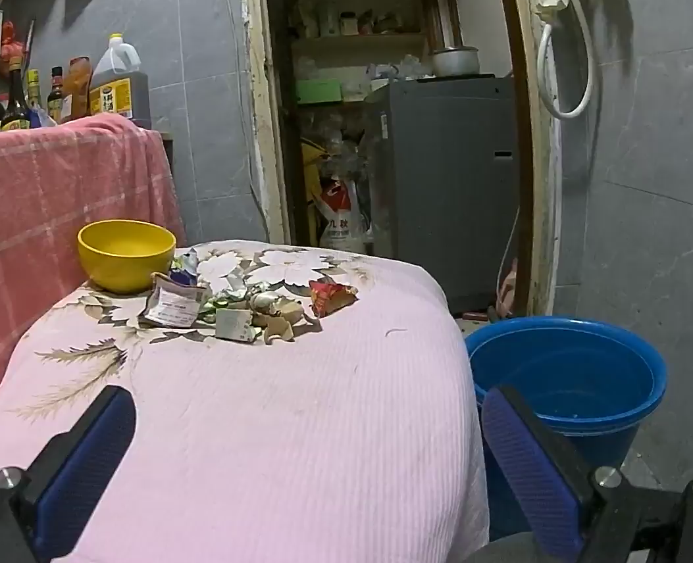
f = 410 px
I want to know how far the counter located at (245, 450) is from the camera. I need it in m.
0.231 m
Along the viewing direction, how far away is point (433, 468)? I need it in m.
0.235 m
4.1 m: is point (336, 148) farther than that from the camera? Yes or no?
no
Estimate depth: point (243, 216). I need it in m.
0.950 m
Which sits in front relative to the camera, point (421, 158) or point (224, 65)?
point (224, 65)
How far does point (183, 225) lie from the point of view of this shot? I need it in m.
0.939 m
